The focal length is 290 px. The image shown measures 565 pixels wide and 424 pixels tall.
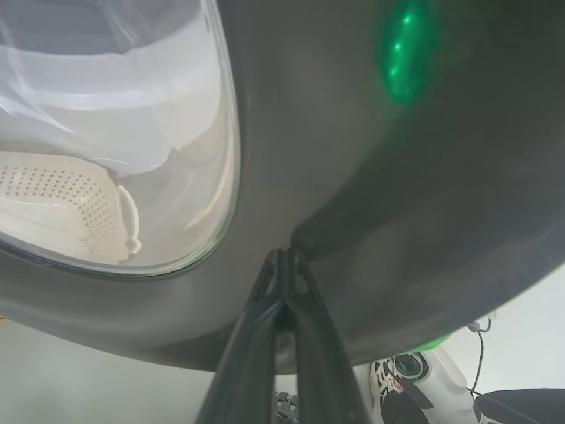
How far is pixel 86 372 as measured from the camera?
45.8 cm

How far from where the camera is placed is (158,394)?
50.0cm

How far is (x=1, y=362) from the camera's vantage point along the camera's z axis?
0.396 metres

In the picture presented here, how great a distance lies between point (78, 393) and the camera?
0.440 m

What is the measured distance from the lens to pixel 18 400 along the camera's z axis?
1.284 feet

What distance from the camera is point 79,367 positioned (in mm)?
455

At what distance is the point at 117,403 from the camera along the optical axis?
1.524 ft

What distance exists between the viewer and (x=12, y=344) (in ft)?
1.350
